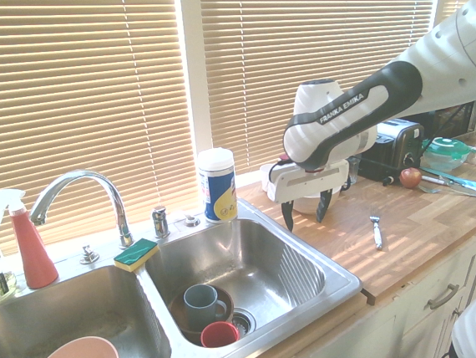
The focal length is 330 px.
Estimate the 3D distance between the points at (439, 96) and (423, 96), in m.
0.018
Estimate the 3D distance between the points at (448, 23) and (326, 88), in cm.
24.6
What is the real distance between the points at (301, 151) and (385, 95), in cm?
16.6
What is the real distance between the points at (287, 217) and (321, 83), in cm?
31.9
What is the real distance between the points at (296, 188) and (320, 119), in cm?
24.7
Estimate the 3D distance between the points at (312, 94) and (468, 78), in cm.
28.1
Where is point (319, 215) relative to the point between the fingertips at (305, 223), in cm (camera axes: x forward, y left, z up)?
0.6, -3.7, 2.0
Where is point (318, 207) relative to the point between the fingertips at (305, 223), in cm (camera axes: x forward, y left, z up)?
0.2, -3.4, 4.1
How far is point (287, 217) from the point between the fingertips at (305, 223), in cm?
6.4
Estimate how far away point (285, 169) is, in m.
0.706
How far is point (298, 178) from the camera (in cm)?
72.5
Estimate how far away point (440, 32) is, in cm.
39.4
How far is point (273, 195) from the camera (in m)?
0.718
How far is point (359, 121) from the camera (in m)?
0.464
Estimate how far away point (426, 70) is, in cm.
40.0
